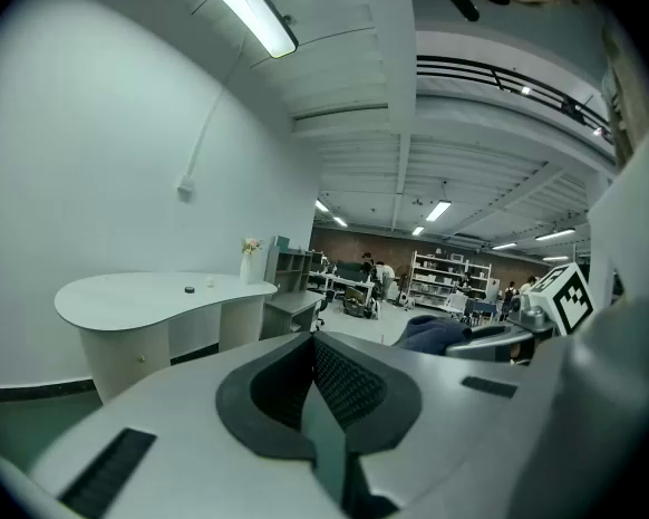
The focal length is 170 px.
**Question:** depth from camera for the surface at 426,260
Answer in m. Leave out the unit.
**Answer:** 5.70

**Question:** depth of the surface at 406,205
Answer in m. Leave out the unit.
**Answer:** 4.09

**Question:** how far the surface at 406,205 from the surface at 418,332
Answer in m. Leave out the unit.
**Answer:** 4.63

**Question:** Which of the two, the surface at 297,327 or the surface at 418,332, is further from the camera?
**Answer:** surface at 297,327

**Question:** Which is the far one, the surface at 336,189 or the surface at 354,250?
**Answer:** surface at 354,250

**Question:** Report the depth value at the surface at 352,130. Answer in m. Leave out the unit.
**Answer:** 1.54

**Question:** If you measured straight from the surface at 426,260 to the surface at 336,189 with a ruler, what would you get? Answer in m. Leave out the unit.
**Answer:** 4.24

